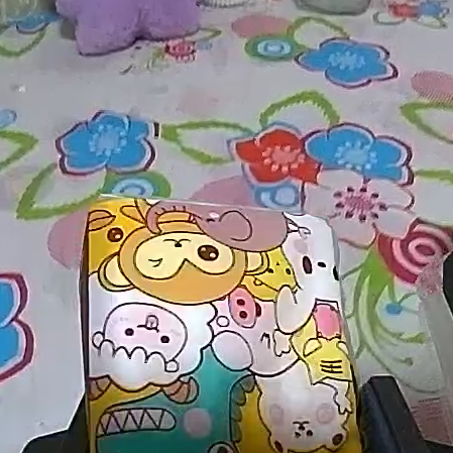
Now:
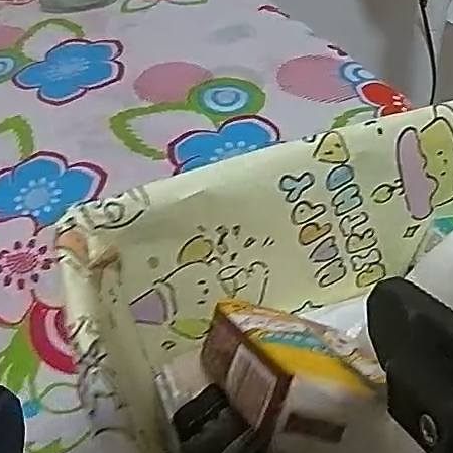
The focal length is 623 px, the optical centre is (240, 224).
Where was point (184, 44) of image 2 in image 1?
[439, 59]
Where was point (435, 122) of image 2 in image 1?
out of view
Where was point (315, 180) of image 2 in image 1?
out of view
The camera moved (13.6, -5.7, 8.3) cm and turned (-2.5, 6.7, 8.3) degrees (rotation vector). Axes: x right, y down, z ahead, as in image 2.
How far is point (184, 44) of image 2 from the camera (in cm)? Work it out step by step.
In image 1: (439, 59)
Lens distortion: too large to triangulate
Depth: about 45.9 cm
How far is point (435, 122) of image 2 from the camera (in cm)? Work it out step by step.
In image 1: out of view, so can't triangulate
Depth: about 21.1 cm
